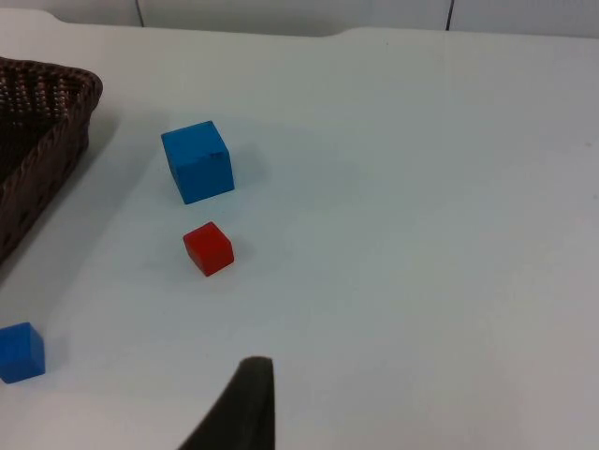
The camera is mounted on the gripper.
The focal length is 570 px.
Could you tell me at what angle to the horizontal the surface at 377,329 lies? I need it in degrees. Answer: 0 degrees
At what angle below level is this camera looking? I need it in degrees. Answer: 48 degrees
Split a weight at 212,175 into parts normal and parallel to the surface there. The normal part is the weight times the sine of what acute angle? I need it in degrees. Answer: 4 degrees
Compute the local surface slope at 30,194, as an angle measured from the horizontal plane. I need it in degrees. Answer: 66 degrees
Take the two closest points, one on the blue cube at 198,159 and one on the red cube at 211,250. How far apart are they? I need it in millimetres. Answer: 55 millimeters
